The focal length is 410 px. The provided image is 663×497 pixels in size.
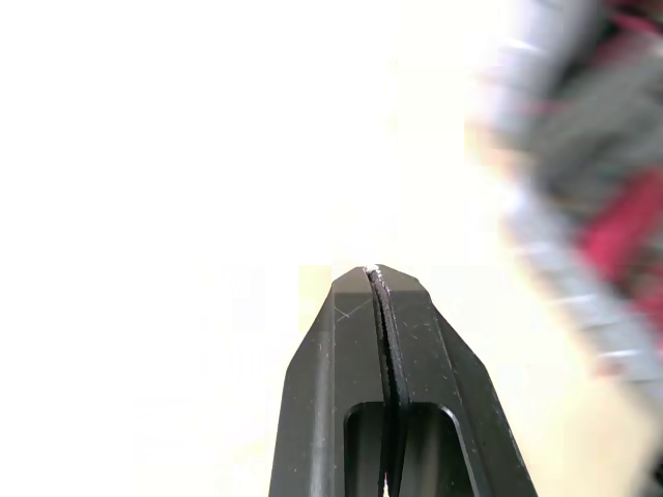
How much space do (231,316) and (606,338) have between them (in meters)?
0.149

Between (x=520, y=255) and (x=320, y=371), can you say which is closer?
(x=320, y=371)

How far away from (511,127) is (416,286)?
0.452 feet

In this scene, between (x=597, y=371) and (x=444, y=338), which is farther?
(x=597, y=371)

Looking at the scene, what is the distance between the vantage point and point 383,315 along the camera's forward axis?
0.074 m

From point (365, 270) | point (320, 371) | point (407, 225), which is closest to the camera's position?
point (320, 371)

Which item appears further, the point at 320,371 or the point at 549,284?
the point at 549,284

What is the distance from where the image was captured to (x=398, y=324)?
0.227 ft

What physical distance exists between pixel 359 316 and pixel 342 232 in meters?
0.076

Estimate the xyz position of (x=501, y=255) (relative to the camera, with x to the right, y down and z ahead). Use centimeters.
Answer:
(6.9, 0.4, 16.7)

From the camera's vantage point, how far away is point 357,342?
2.62 inches

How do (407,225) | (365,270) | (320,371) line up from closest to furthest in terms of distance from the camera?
1. (320,371)
2. (365,270)
3. (407,225)

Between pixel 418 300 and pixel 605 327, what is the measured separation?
13.2 centimetres

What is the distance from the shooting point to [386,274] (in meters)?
0.086

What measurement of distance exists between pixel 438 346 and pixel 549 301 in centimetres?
12.2

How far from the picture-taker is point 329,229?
14.5 centimetres

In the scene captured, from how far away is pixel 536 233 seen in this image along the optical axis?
16.3 cm

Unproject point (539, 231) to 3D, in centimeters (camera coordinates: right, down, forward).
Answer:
(8.3, -0.6, 16.3)

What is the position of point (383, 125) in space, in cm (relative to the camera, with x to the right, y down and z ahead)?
(2.1, -5.1, 17.2)

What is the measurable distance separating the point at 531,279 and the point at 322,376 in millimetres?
132

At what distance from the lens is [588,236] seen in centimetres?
17.2

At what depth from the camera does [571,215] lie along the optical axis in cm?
17.5

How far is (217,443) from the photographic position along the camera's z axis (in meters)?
0.107
